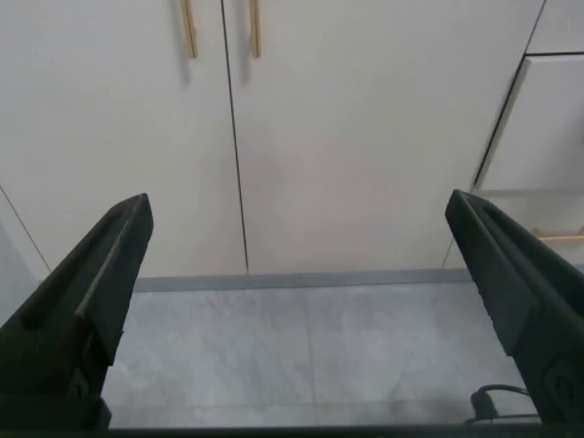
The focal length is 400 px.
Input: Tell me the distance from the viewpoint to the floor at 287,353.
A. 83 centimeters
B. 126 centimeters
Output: A
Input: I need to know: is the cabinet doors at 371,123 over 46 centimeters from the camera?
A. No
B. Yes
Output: B
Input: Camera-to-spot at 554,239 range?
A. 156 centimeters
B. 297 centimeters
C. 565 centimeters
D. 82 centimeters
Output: D
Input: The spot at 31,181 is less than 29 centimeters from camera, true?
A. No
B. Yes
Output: A
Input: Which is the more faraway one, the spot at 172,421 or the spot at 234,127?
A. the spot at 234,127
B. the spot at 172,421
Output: B
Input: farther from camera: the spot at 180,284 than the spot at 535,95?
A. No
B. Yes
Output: B
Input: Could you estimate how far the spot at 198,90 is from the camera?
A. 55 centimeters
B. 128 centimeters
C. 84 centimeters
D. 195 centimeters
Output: A
